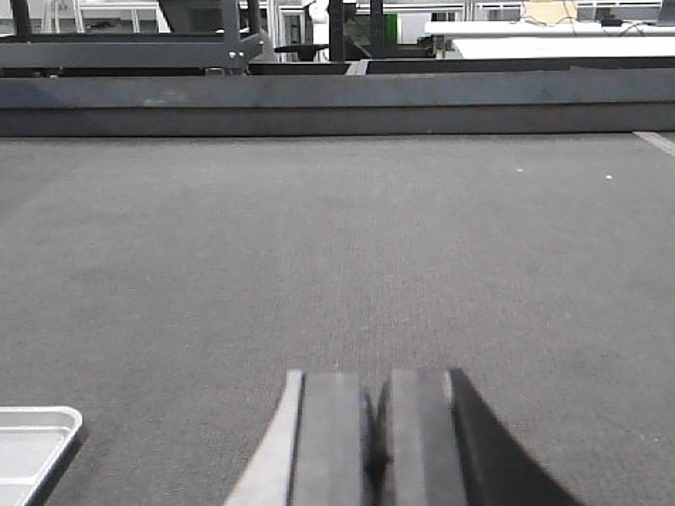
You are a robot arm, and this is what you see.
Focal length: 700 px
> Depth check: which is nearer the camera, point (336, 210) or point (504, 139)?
Point (336, 210).
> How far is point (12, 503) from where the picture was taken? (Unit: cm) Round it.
Around 32 centimetres.
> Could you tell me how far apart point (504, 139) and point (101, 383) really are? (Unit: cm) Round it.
Around 64 centimetres.
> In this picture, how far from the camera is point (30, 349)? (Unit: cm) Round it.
Around 45 centimetres.
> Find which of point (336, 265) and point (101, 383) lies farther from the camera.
Point (336, 265).
